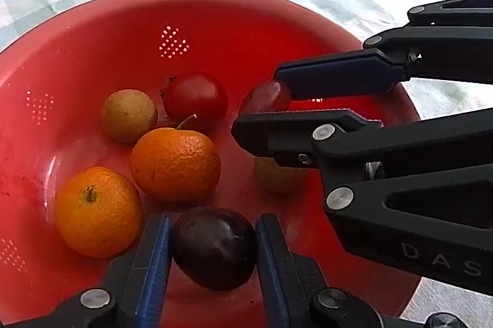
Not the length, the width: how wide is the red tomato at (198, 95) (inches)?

1.3 in

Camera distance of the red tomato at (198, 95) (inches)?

7.5 in

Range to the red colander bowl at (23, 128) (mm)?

166 mm

